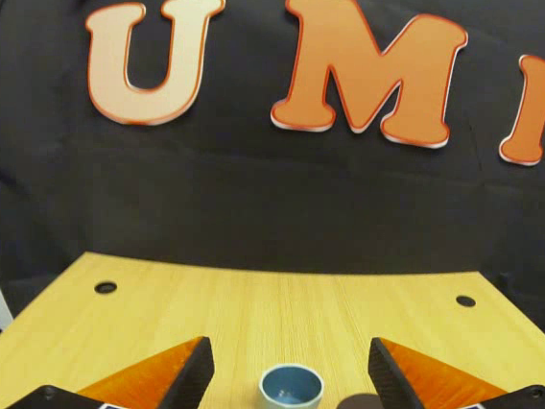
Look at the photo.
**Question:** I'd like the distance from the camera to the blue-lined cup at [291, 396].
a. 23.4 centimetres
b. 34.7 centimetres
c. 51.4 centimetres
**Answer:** b

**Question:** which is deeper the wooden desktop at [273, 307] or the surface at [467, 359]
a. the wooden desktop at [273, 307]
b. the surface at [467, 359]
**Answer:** a

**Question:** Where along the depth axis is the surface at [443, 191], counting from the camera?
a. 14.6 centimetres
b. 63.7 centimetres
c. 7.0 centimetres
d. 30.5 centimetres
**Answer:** b

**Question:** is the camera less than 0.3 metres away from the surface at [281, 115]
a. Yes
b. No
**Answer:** b

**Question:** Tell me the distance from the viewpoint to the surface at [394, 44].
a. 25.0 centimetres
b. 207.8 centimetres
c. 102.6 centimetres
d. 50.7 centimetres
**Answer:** d

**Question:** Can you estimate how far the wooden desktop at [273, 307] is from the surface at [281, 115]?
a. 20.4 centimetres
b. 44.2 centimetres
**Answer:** b

